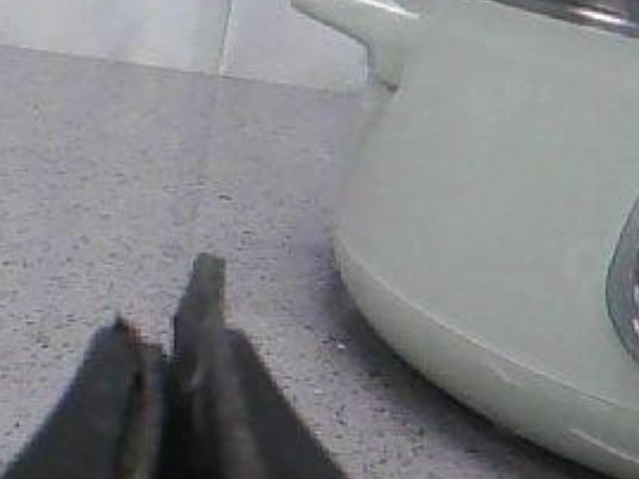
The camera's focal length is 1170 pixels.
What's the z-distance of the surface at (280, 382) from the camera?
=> ~0.377 meters
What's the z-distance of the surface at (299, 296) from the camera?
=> ~0.444 meters
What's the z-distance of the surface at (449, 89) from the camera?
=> ~0.347 meters
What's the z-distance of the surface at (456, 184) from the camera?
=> ~0.345 meters
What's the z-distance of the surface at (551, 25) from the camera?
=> ~0.319 meters
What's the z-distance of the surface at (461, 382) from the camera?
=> ~0.354 meters
